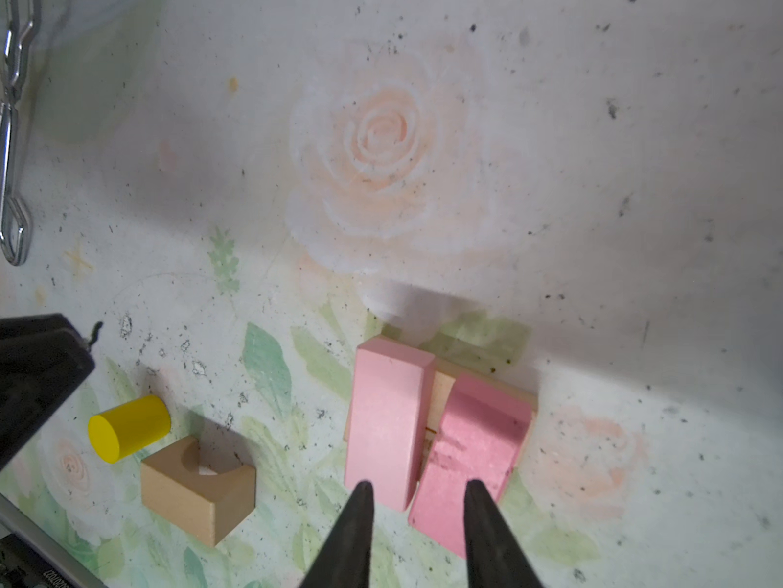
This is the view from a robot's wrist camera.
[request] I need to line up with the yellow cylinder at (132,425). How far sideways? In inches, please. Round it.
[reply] 7 in left.
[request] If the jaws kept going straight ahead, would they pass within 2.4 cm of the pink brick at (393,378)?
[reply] Yes.
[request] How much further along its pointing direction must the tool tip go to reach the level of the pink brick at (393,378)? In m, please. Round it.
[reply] 0.04 m.
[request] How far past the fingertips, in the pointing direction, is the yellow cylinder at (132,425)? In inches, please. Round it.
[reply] 4 in.
